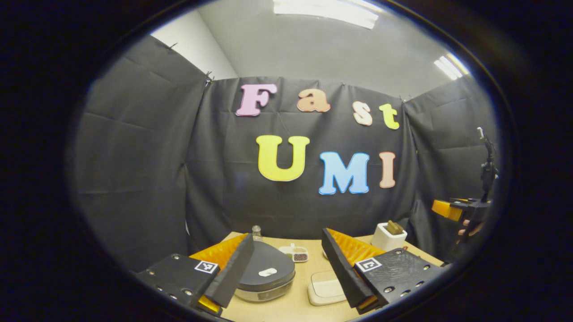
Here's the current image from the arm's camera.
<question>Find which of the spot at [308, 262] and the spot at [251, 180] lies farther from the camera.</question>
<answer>The spot at [251, 180]</answer>
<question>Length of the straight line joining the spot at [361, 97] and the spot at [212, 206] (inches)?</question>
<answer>About 61.1 inches</answer>
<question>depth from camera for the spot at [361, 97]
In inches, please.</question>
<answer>About 38.4 inches</answer>
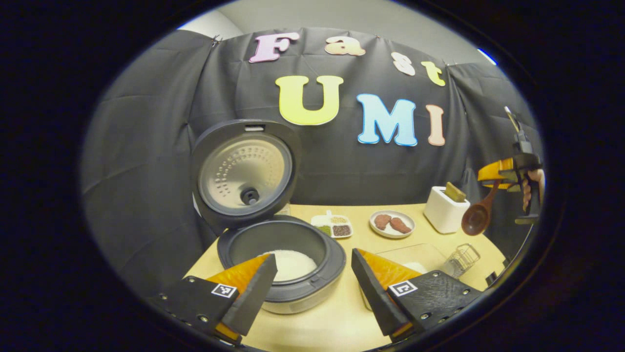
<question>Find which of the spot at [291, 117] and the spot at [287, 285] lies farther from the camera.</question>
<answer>The spot at [291, 117]</answer>
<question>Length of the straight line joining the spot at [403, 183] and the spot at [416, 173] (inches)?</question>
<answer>About 4.6 inches</answer>
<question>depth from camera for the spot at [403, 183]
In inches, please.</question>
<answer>About 33.5 inches</answer>
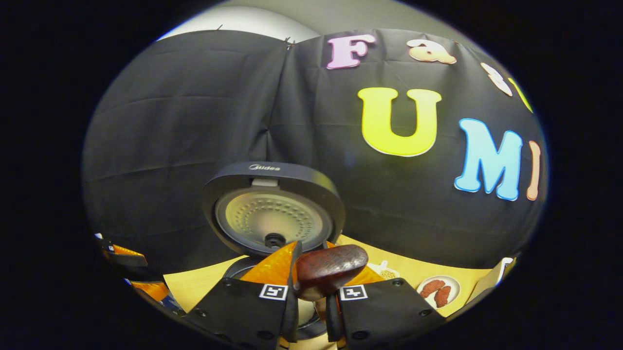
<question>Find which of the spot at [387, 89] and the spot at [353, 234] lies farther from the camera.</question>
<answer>The spot at [353, 234]</answer>
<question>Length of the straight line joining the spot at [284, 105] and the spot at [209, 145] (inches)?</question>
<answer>About 21.6 inches</answer>
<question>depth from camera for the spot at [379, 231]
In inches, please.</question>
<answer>About 22.8 inches</answer>
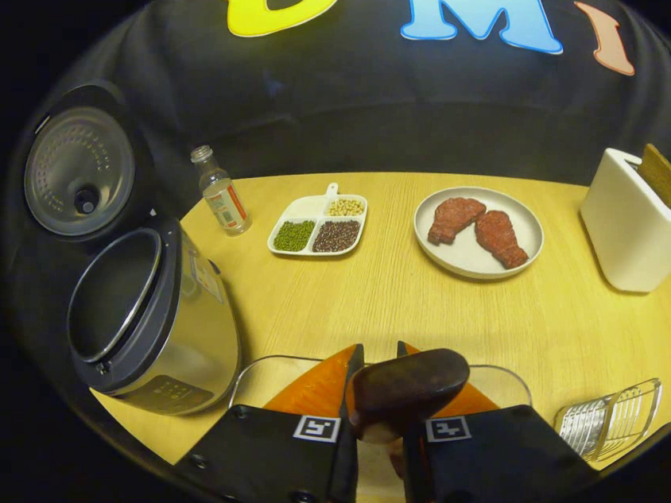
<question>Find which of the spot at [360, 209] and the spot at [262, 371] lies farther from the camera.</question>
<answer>The spot at [360, 209]</answer>
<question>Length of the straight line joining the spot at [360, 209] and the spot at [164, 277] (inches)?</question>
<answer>About 12.8 inches</answer>
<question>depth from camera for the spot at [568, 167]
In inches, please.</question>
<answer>About 16.0 inches</answer>
